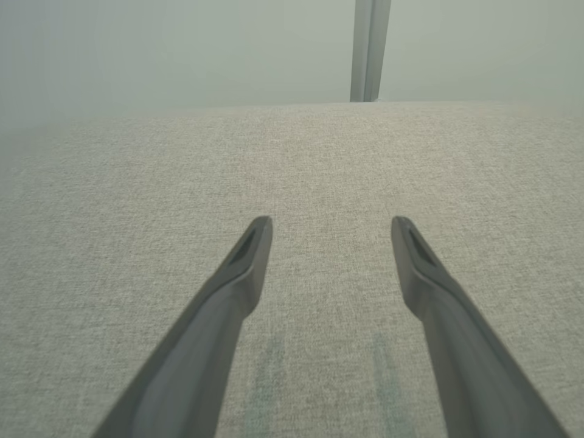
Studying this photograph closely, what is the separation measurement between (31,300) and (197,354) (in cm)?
16.3

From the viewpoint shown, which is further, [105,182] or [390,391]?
[105,182]

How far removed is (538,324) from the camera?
13.6 cm

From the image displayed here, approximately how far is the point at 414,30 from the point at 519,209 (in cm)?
55.1

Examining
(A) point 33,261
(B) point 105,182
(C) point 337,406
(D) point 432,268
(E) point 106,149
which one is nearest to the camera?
(D) point 432,268

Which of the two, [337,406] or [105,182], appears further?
[105,182]

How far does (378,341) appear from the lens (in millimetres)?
140

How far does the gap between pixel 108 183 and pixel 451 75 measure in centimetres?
70.6

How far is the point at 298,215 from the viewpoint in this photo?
20.2 centimetres

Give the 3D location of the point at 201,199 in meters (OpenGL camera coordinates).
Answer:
(-0.064, 0.015, -0.222)

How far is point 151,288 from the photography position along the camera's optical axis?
171mm

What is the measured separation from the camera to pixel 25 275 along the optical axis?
18.6 centimetres

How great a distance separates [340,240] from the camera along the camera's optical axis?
0.601ft

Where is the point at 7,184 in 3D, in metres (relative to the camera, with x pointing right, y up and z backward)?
(-0.237, 0.029, -0.263)

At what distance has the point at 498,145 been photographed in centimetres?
25.3

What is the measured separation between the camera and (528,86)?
641 mm

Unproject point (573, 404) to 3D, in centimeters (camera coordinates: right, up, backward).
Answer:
(12.1, -8.1, -11.3)

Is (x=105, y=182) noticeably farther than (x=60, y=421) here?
Yes

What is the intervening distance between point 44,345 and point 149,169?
14.6 cm

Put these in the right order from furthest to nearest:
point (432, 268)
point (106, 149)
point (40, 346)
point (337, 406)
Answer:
point (106, 149) > point (40, 346) > point (337, 406) > point (432, 268)

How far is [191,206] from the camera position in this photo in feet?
0.712

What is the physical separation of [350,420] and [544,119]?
0.369 m

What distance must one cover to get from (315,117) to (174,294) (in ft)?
0.769
